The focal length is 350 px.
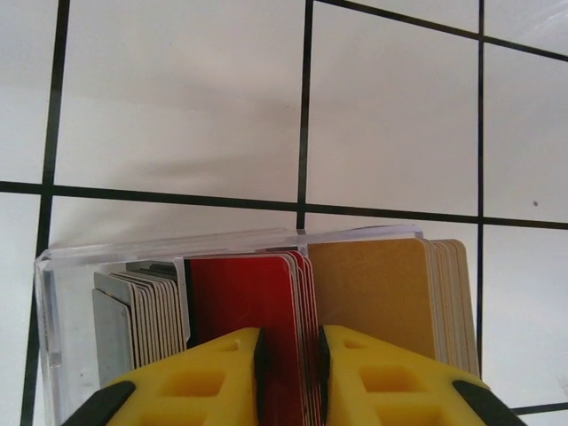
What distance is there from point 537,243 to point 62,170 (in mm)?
236

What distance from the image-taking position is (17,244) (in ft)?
0.413

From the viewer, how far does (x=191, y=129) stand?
14.5 cm

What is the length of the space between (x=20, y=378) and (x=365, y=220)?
0.149 m

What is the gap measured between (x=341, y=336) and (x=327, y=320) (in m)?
0.019

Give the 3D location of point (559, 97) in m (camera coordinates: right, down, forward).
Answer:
(0.162, -0.070, 0.204)

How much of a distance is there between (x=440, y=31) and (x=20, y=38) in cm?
19.0

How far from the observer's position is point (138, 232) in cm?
13.7

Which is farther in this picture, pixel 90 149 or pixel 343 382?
pixel 90 149

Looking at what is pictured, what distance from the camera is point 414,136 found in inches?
6.87

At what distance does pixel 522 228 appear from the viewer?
0.628 feet

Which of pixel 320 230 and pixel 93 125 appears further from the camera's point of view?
pixel 320 230

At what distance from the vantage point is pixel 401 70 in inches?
6.87

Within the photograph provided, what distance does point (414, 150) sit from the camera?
0.572 feet

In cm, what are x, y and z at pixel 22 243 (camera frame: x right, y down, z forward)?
(-9.5, 1.0, 12.6)

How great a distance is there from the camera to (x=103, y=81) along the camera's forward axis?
0.136m

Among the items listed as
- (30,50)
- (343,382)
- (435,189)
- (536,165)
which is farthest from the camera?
(536,165)
